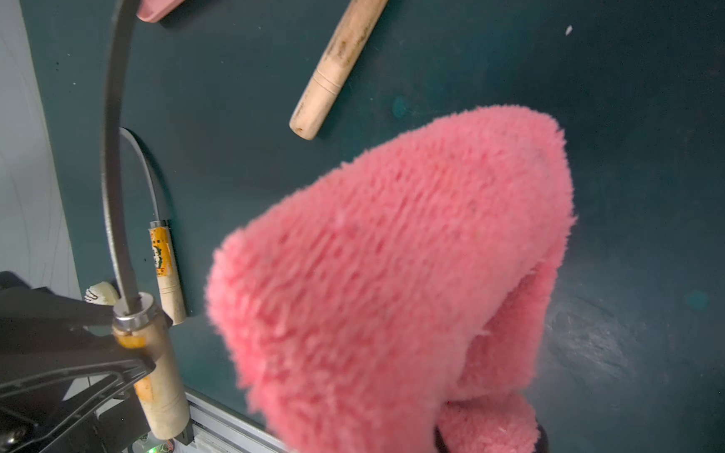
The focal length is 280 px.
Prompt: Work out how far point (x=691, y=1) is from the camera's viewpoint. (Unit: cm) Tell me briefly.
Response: About 13.5 cm.

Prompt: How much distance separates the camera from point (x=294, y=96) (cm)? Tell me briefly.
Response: About 27.0 cm from the camera.

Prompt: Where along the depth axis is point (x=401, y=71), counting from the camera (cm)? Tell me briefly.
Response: It's 21.5 cm away.

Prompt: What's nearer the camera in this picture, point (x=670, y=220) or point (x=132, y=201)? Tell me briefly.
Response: Point (x=670, y=220) is closer to the camera.

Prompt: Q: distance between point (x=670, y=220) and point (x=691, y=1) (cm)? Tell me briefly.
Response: Best guess: 10.6 cm.

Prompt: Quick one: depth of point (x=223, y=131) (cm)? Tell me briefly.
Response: It's about 32.7 cm away.

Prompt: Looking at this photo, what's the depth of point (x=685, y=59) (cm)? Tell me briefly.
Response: That's 13.9 cm.

